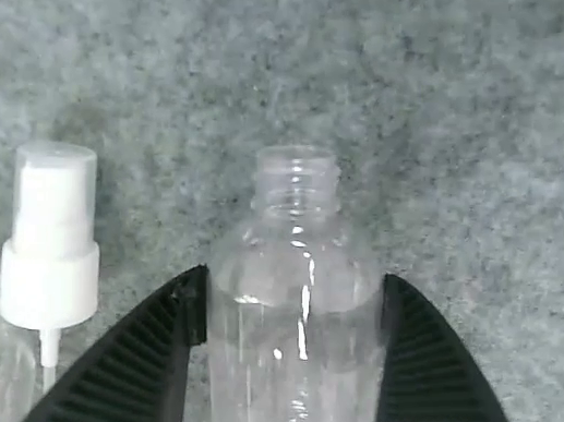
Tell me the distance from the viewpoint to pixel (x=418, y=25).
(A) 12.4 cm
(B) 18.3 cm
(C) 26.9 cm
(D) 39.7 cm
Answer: A
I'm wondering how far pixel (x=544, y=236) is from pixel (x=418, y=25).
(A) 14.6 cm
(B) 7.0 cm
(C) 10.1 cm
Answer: B
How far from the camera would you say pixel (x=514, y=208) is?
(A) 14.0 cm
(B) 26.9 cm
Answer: A
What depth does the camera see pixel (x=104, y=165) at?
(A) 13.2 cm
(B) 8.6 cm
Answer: A
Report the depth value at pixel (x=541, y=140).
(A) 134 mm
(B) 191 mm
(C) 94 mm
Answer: A
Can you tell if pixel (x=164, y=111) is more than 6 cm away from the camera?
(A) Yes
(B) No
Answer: A
